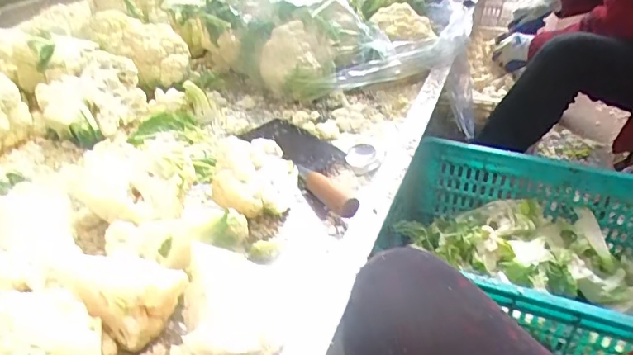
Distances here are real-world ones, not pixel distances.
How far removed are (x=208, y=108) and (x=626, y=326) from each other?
68.1 centimetres

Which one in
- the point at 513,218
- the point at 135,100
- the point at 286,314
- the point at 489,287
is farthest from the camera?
the point at 513,218

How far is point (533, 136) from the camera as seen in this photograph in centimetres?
100.1

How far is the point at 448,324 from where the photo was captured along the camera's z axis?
406 mm

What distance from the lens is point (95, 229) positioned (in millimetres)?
609

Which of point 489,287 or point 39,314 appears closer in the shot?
point 39,314

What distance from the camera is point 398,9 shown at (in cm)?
93.1

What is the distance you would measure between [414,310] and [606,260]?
0.605m

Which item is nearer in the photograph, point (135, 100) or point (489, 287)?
point (489, 287)

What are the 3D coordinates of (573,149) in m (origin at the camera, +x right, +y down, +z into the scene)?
(0.749, -0.083, 1.427)

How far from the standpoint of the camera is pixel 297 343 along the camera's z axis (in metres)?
0.429

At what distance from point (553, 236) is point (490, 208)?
118 mm

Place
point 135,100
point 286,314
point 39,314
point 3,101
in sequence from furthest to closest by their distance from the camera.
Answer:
point 135,100 → point 3,101 → point 286,314 → point 39,314

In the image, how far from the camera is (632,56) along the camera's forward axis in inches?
37.98

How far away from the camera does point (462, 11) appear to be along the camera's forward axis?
3.226 ft

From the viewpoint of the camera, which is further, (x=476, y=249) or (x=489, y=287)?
(x=476, y=249)

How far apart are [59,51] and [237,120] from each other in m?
0.342

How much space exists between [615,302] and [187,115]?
77.7 centimetres

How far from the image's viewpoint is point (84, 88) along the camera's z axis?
2.478ft

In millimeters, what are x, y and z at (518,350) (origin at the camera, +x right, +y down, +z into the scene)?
(162, 139, 391)

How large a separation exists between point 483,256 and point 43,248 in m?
0.634

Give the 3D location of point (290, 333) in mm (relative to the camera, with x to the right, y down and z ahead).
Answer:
(-24, 142, 444)

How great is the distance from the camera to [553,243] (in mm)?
865
